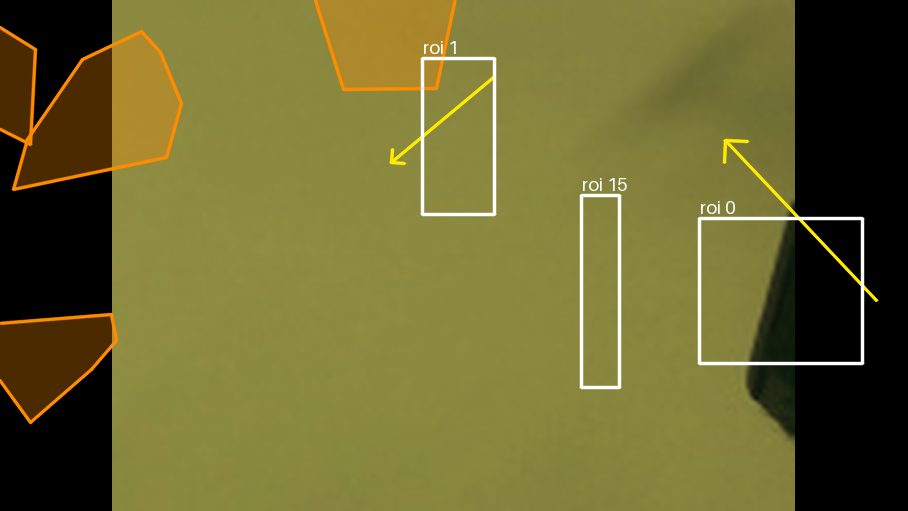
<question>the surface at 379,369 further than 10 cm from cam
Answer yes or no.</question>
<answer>yes</answer>
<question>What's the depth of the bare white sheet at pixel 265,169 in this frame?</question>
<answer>~28.5 cm</answer>
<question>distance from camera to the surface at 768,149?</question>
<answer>~32.3 cm</answer>
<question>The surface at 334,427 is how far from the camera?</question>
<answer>~19.7 cm</answer>
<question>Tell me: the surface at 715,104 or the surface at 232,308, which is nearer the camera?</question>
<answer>the surface at 232,308</answer>
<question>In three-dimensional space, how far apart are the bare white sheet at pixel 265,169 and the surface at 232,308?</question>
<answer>~7.2 cm</answer>
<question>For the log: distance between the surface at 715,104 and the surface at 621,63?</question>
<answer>~4.2 cm</answer>
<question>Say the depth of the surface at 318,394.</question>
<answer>~20.5 cm</answer>
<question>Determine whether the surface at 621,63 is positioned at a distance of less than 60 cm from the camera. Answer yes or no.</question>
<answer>yes</answer>
